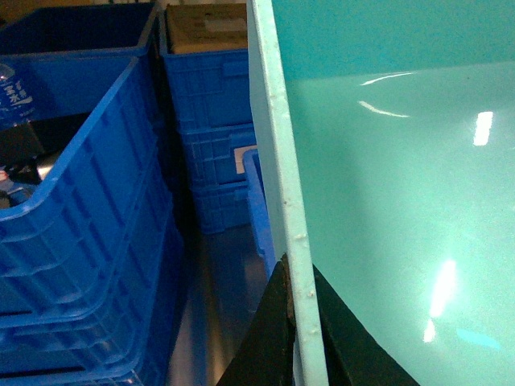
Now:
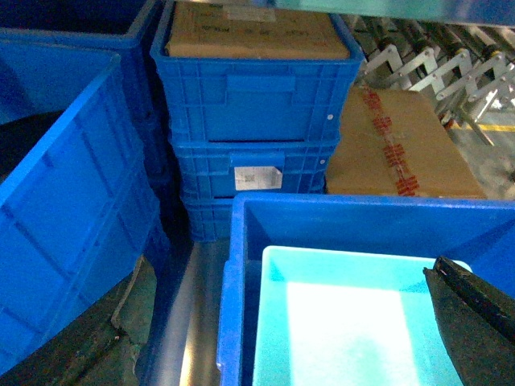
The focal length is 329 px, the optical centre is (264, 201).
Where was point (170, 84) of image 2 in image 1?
[177, 77]
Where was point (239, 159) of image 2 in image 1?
[239, 139]
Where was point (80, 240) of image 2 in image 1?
[121, 193]
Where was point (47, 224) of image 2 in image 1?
[102, 166]
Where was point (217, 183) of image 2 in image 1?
[220, 168]
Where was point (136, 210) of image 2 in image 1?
[156, 191]
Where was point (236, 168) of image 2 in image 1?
[235, 150]
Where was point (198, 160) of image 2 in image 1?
[203, 146]
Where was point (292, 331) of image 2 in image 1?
hidden
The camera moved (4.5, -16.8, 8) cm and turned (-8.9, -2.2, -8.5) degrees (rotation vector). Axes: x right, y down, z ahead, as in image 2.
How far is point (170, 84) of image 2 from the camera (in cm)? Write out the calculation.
In image 1: (177, 77)
Lens distortion: small
With the camera's turn undone = (177, 77) rotated by (8.9, 2.2, 8.5) degrees = (209, 4)
Disparity in y = 4 - 84 = -80 px
Pixels from centre = 4 - 201 = -197 px
Depth = (focal length * move down - pixels from centre * move ahead) / disparity = (329 * (-16.8) - (-197) * 8) / (-80) = (-5527.2 - (-1576)) / (-80) = -3951.2 / (-80) = 49.4 cm
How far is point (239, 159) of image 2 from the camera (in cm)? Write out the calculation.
In image 1: (239, 139)
Lens distortion: small
With the camera's turn undone = (239, 139) rotated by (8.9, 2.2, 8.5) degrees = (265, 82)
Disparity in y = 82 - 159 = -77 px
Pixels from centre = 82 - 201 = -119 px
Depth = (focal length * move down - pixels from centre * move ahead) / disparity = (329 * (-16.8) - (-119) * 8) / (-77) = (-5527.2 - (-952)) / (-77) = -4575.2 / (-77) = 59.4 cm
